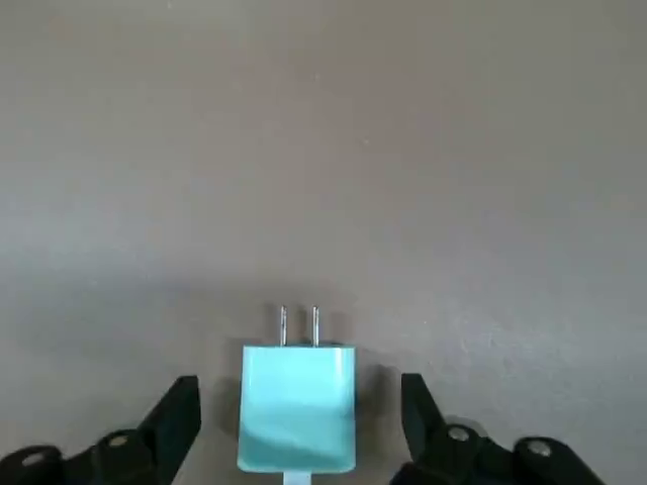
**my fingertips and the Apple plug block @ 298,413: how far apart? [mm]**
17

